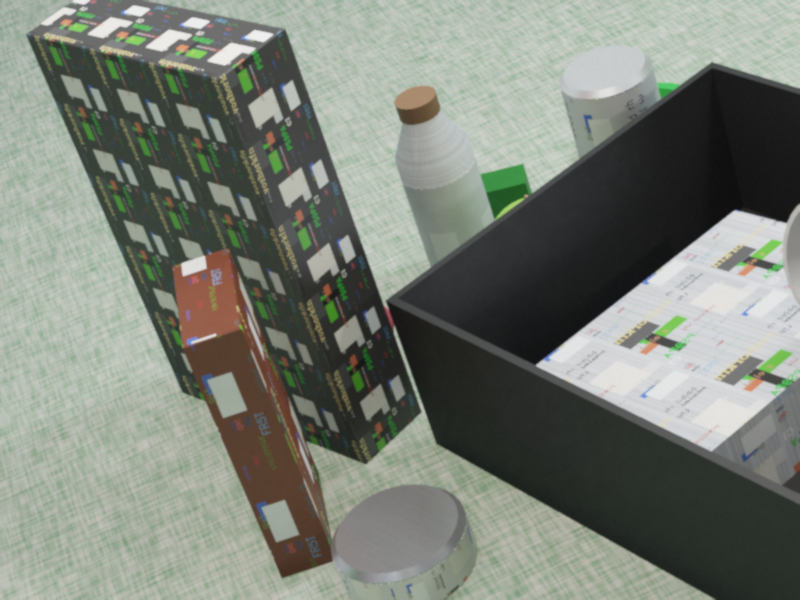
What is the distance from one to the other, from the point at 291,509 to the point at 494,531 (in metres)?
0.126

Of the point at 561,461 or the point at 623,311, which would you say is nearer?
the point at 561,461

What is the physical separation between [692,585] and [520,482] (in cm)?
14.7

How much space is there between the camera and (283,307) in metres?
1.313

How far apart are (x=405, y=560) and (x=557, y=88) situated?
578mm

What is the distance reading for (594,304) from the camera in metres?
1.410

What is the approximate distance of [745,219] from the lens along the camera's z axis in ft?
4.483

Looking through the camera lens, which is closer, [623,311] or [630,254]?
[623,311]

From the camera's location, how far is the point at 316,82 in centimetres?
181.4

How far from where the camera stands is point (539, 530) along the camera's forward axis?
1.269 m

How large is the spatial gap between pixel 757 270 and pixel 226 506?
379 mm

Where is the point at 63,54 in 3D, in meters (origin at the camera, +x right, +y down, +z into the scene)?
(-0.211, -0.154, 1.307)

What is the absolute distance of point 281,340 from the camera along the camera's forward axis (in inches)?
52.80

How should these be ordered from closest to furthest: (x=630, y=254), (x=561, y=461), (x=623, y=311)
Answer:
(x=561, y=461) < (x=623, y=311) < (x=630, y=254)

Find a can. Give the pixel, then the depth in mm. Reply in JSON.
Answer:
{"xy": [405, 545], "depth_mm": 1238}

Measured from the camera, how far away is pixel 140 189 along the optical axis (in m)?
1.347

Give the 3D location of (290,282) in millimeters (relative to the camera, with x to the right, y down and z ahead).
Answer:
(-68, -11, 1287)

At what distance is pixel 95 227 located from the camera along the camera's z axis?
5.640 ft
